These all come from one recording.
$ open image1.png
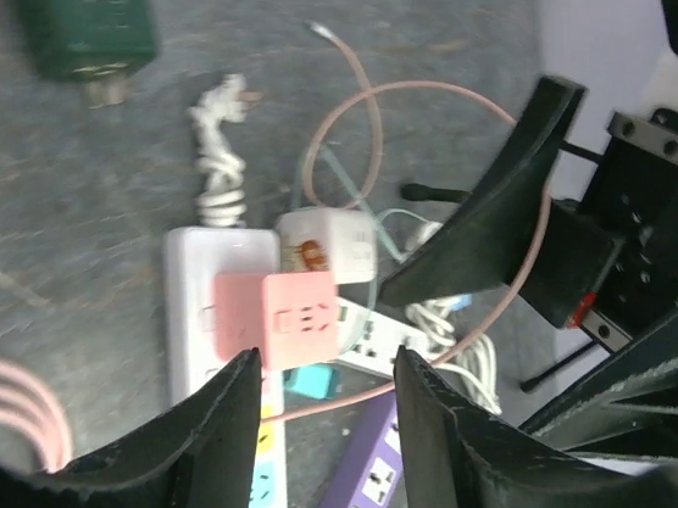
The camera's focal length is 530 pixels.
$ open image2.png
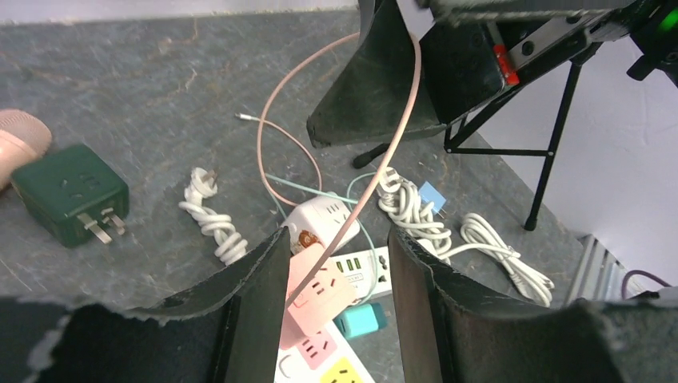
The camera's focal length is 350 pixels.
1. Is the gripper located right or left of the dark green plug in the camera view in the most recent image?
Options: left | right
right
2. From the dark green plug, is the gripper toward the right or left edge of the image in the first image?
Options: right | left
right
